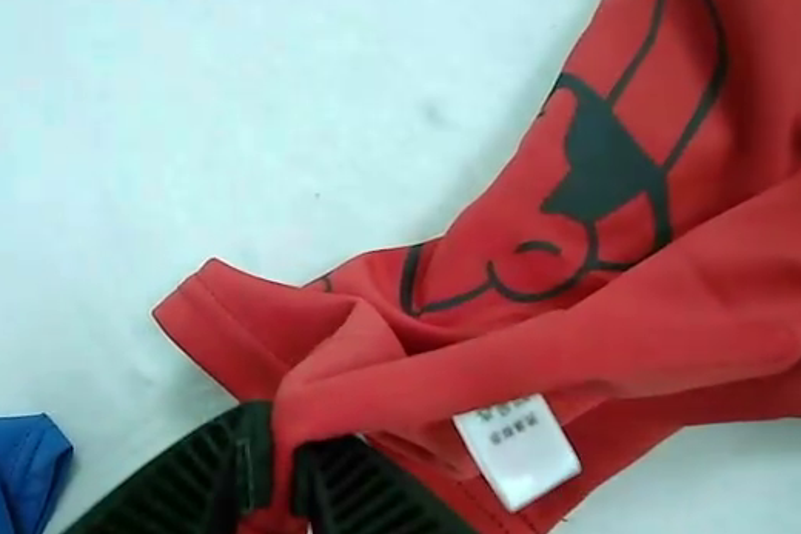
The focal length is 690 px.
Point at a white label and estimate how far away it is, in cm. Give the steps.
Position in the image: (521, 451)
Edge pixels: (479, 467), (556, 421)
Span in pixels = sqrt((556 - 479)**2 + (467 - 421)**2) = 90 px
True span ~ 1.9 cm
Depth = focal length * true span / span in pixels = 690 * 1.9 / 90 = 14.6 cm
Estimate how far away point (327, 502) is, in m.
0.108
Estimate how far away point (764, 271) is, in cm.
15.2
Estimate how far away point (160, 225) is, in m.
0.244
